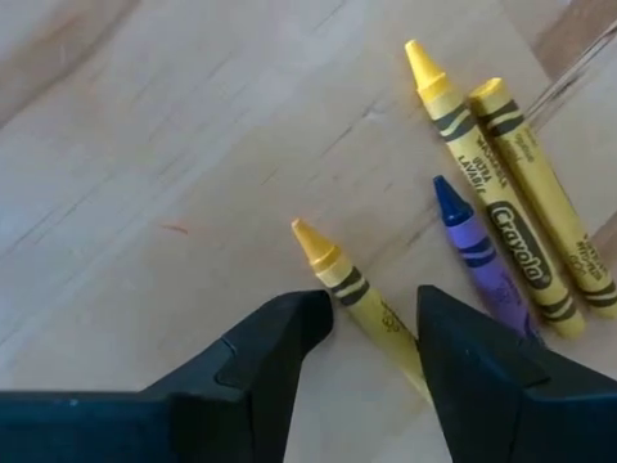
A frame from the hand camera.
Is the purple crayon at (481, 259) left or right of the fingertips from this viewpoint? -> right
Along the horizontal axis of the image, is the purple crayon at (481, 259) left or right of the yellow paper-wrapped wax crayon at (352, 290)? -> right
